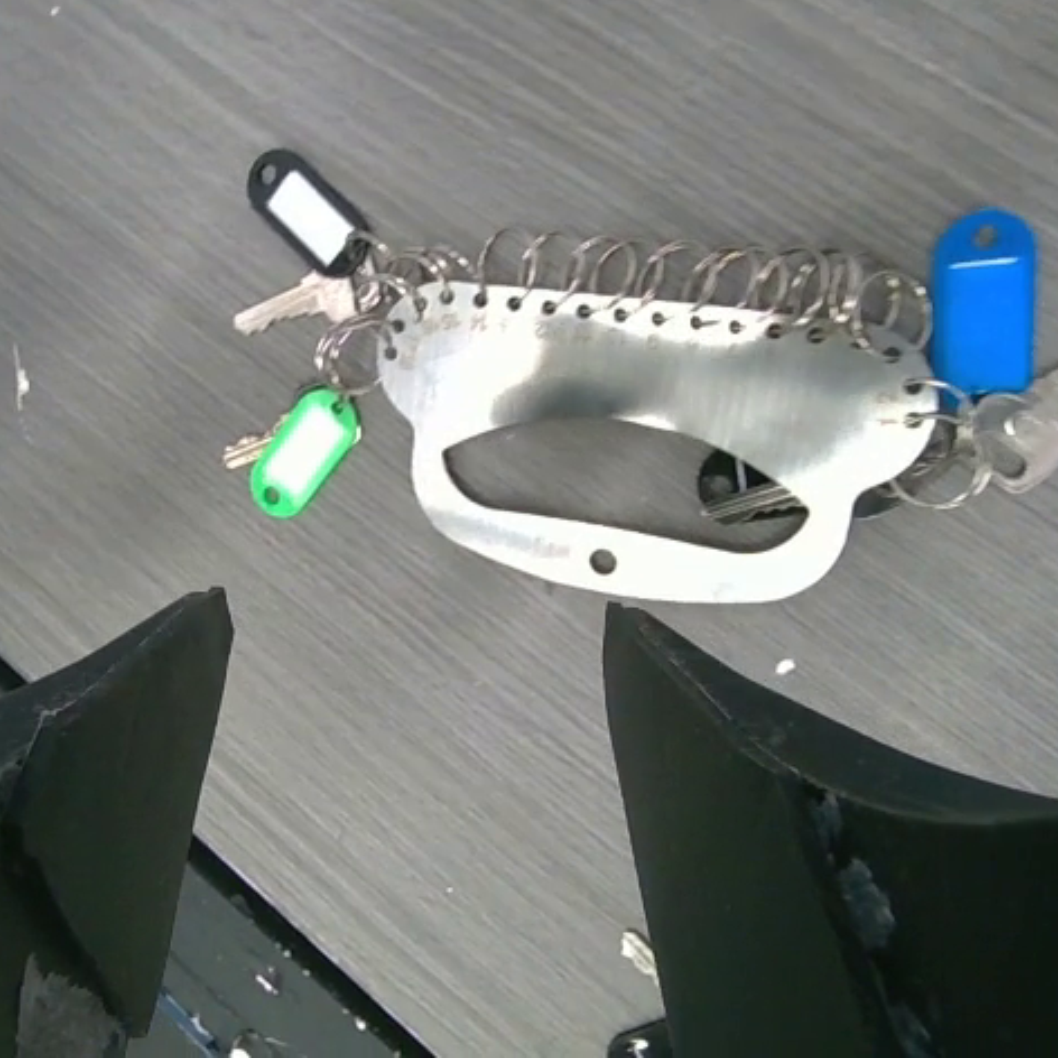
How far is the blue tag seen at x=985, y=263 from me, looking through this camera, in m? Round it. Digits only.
0.21
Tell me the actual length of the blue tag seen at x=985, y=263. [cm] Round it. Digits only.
4
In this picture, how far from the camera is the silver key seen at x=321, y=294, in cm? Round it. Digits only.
27
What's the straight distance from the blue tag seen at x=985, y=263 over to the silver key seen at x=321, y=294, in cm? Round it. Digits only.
18
